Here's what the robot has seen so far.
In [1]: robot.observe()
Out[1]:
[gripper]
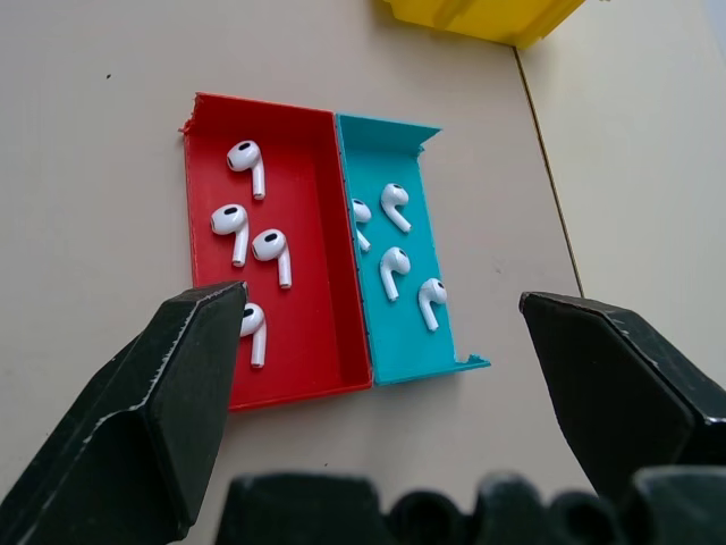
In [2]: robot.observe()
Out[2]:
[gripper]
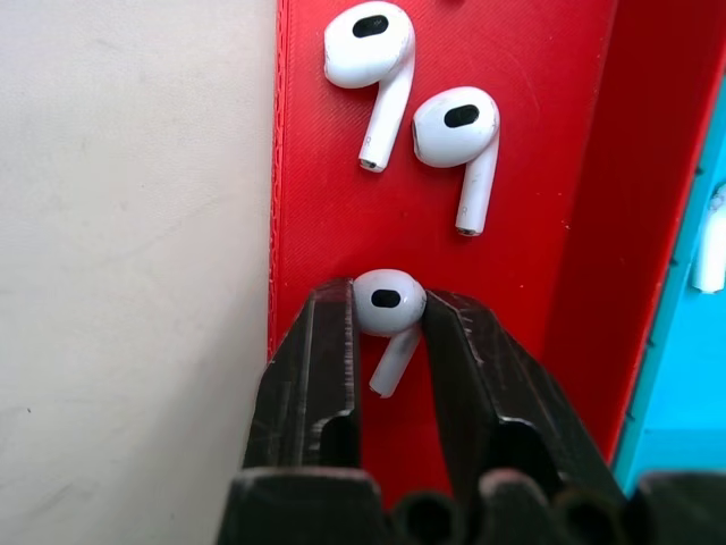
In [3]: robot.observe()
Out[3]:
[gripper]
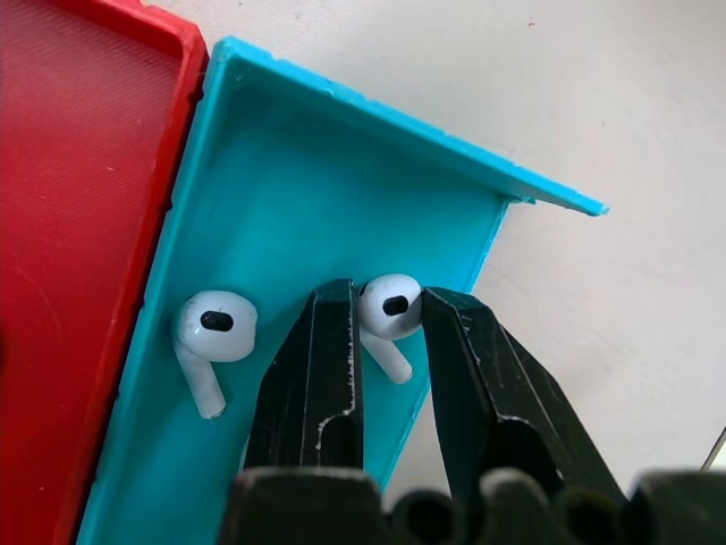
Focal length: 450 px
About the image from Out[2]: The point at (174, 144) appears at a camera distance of 9.6 centimetres.
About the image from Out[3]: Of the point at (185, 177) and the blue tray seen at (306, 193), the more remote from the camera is the blue tray seen at (306, 193).
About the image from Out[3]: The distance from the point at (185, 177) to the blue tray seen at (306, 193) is 3.3 centimetres.
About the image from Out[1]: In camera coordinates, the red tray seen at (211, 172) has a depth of 22.5 centimetres.
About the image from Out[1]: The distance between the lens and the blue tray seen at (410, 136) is 26.4 centimetres.
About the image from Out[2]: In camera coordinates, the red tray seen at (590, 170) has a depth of 9.7 centimetres.
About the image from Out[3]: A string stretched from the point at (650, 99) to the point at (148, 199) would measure 12.2 centimetres.
